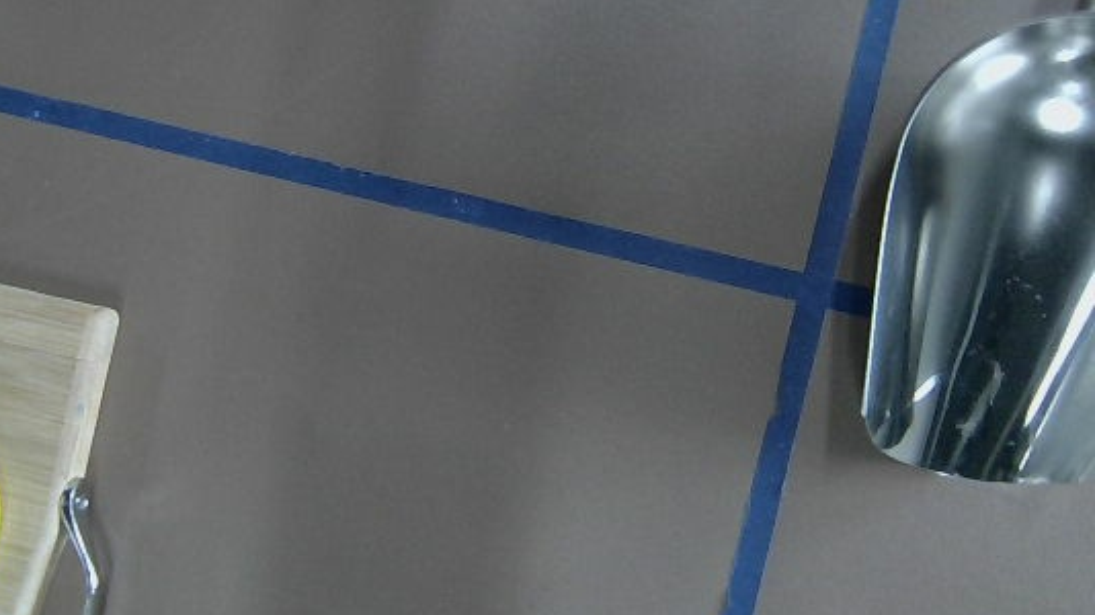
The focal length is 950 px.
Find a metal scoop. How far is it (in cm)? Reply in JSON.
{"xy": [979, 388], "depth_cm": 29.4}
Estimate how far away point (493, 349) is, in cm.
33.2
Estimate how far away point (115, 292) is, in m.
0.348
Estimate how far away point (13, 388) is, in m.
0.333
